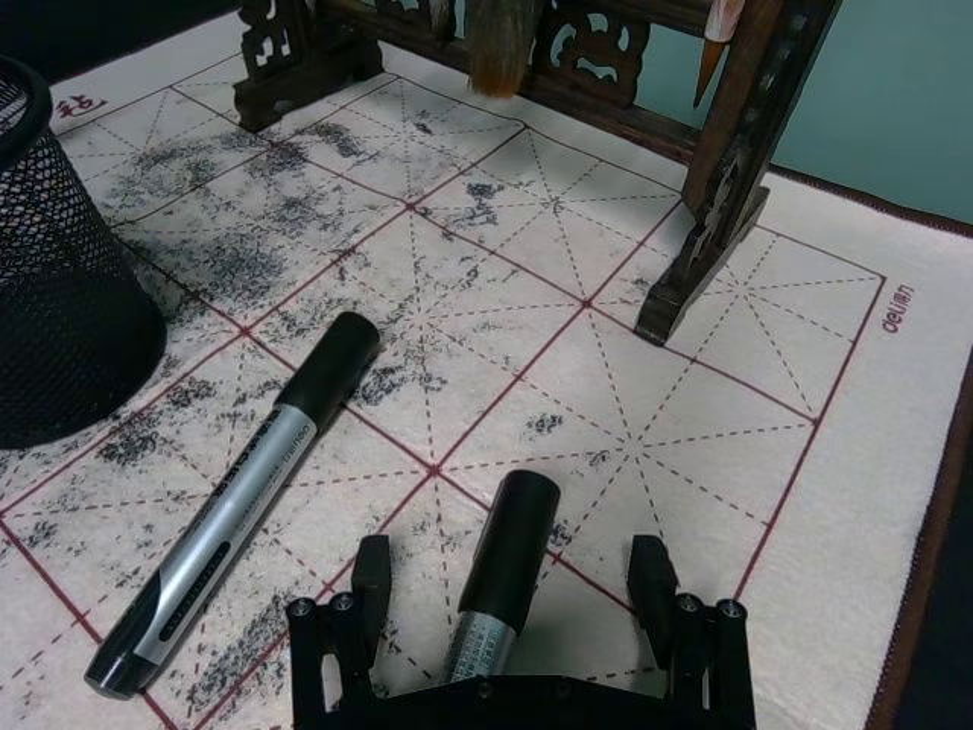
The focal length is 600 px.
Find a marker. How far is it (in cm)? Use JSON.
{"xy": [160, 615], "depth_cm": 15.9}
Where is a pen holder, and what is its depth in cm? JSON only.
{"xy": [82, 333], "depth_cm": 19.4}
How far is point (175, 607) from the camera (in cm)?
16.2
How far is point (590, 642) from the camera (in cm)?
17.0
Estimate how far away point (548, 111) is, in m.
0.35
